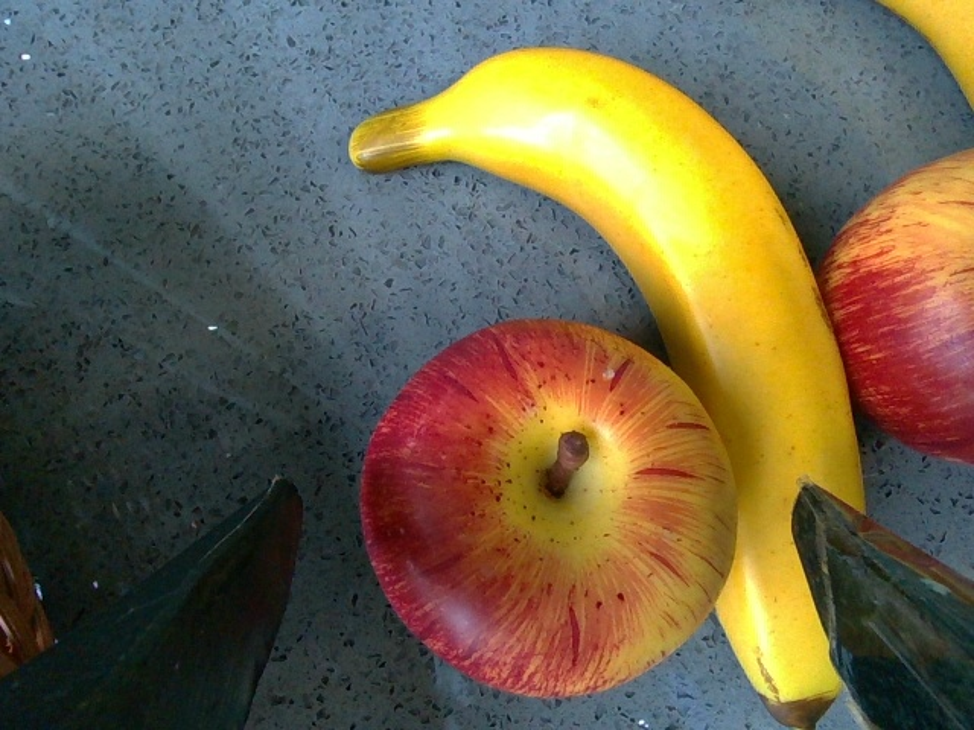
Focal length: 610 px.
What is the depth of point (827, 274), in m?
0.149
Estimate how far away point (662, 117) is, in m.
0.147
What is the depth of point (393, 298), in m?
0.176
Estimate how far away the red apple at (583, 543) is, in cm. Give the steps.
Physical size ≈ 6.5 cm
Opposite edges: (415, 375), (682, 641)
Apparent size = √((682 - 415)² + (641 - 375)²) = 377 px
Depth = focal length × physical size / apparent size = 610 × 6.5 / 377 = 10.5 cm
